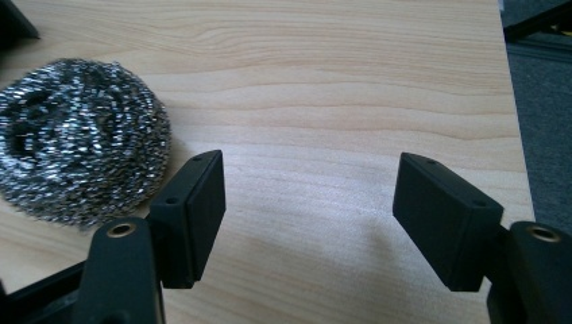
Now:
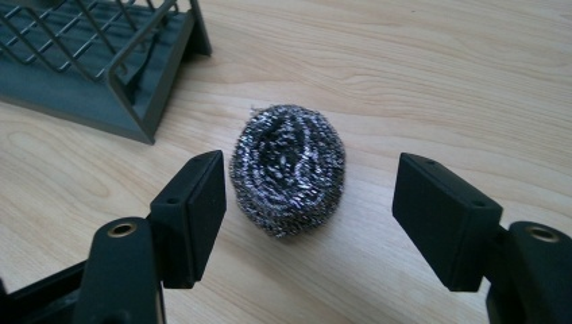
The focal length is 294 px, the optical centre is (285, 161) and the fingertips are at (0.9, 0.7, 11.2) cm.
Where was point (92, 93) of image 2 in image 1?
out of view
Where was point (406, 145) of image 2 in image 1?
[264, 92]
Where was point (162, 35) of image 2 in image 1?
out of view
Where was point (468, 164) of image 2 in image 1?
[333, 99]
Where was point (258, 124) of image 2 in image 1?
[18, 89]
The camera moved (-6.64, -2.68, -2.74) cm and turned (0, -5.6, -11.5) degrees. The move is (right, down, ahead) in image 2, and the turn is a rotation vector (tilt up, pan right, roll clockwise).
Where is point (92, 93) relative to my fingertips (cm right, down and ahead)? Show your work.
Same point in image 1: out of view, so can't triangulate
Depth ≈ 19.5 cm
Right of the camera = (x − centre x) × depth ÷ focal length = (92 − 285) × 19.5 ÷ 294 = -12.8 cm
Down from the camera = (y − centre y) × depth ÷ focal length = (93 − 161) × 19.5 ÷ 294 = -4.5 cm
Offset = (right, down, depth) − fingertips = (-12.8, -4.5, 19.5) − (0.9, 0.7, 11.2) = (-13.7, -5.2, 8.3) cm
Between the fingers? no
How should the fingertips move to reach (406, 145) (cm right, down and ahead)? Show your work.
Same point in image 1: (264, 92)
Lens distortion: small
Without the rotation = (264, 92) rotated by (0, 5.6, 11.5) degrees = (307, 92)
Disparity in x = 307 − 406 = -99 px
Pixels from centre = 307 − 285 = 22 px
Depth = (focal length × move right − pixels from centre × move ahead) ÷ disparity = (294 × (-6.64) − 22 × (-2.74)) ÷ (-99) = (-1952.16 − (-60.28)) ÷ (-99) = -1891.88 ÷ (-99) = 19.1 cm
Right of the camera = (x − centre x) × depth ÷ focal length = (406 − 285) × 19.1 ÷ 294 = 7.9 cm
Down from the camera = (y − centre y) × depth ÷ focal length = (145 − 161) × 19.1 ÷ 294 = -1.0 cm
Offset = (right, down, depth) − fingertips = (7.9, -1.0, 19.1) − (0.9, 0.7, 11.2) = (7.0, -1.7, 7.9) cm
Between the fingers? no
